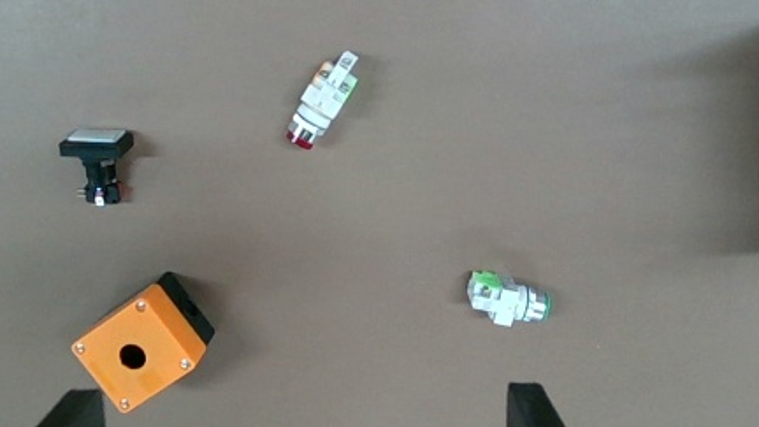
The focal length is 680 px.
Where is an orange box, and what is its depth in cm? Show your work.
Pixel: (150, 343)
Endpoints: (97, 381), (197, 307)
Apparent span = sqrt((197 - 97)^2 + (381 - 307)^2) = 124 px
True span ≈ 9.7 cm
Depth = focal length * true span / apparent span = 680 * 9.7 / 124 = 53.2 cm
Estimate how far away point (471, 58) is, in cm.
54.7
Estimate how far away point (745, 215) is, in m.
0.56
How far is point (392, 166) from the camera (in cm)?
56.7
